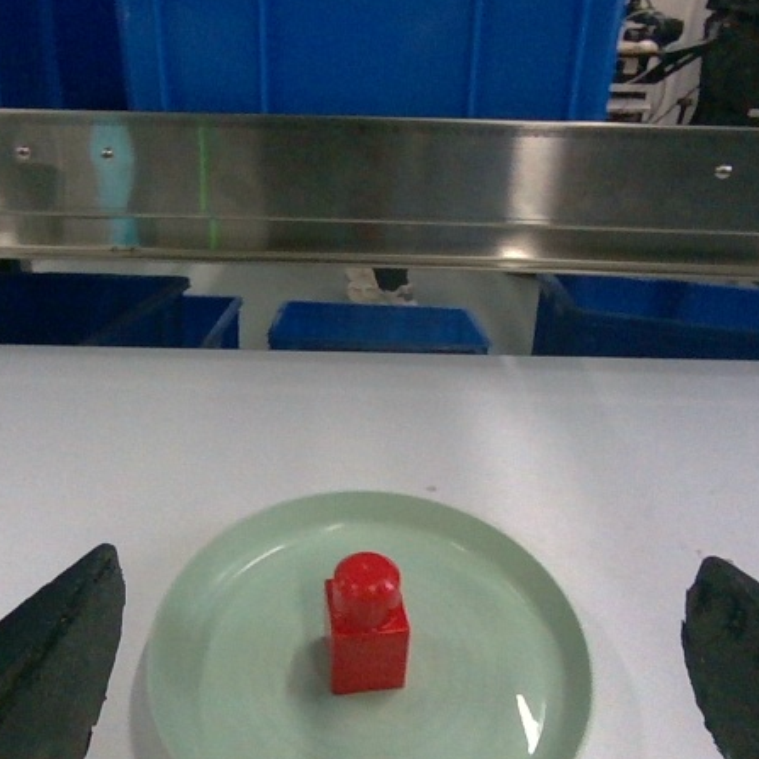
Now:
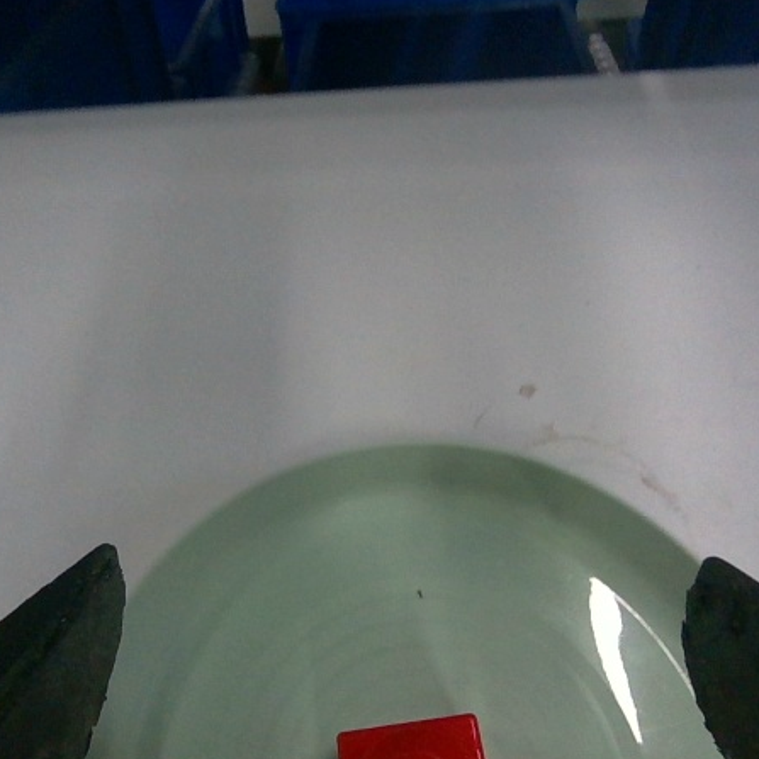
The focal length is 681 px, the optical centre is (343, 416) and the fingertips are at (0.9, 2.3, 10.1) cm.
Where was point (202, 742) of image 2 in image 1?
[233, 642]
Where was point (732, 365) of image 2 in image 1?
[547, 483]
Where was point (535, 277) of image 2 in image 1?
[437, 439]
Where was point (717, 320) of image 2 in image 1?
[539, 463]
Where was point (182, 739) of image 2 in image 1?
[222, 640]
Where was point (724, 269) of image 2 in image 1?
[544, 441]
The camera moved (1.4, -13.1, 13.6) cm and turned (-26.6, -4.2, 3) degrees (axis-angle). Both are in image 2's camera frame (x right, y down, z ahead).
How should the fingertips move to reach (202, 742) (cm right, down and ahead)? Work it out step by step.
Match in image 1: (233, 642)
Lens distortion: small
Corrected for the turn = (233, 642) rotated by (26.6, 4.2, -3) degrees = (291, 321)
Shift in y = 321 - 742 = -421 px
Pixels from centre = 321 - 416 = -95 px
Depth = (focal length · move down - pixels from centre · move ahead) / shift = (681 · (-13.1) - (-95) · 13.6) / (-421) = (-8921.1 - (-1292)) / (-421) = -7629.1 / (-421) = 18.1 cm
Right of the camera = (x - centre x) · depth / focal length = (202 - 343) · 18.1 / 681 = -3.7 cm
Down from the camera = (y - centre y) · depth / focal length = (742 - 416) · 18.1 / 681 = 8.7 cm
From the fingertips = (right, down, depth) - fingertips = (-3.7, 8.7, 18.1) - (0.9, 2.3, 10.1) = (-4.6, 6.4, 8.0) cm
Between the fingers? no
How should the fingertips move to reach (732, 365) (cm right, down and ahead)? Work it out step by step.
Match in image 1: (547, 483)
Lens distortion: small
Corrected for the turn = (547, 483) rotated by (26.6, 4.2, -3) degrees = (615, 138)
Shift in y = 138 - 365 = -227 px
Pixels from centre = 138 - 416 = -278 px
Depth = (focal length · move down - pixels from centre · move ahead) / shift = (681 · (-13.1) - (-278) · 13.6) / (-227) = (-8921.1 - (-3780.8)) / (-227) = -5140.3 / (-227) = 22.6 cm
Right of the camera = (x - centre x) · depth / focal length = (732 - 343) · 22.6 / 681 = 12.9 cm
Down from the camera = (y - centre y) · depth / focal length = (365 - 416) · 22.6 / 681 = -1.7 cm
From the fingertips = (right, down, depth) - fingertips = (12.9, -1.7, 22.6) - (0.9, 2.3, 10.1) = (12.0, -4.0, 12.5) cm
Between the fingers? no
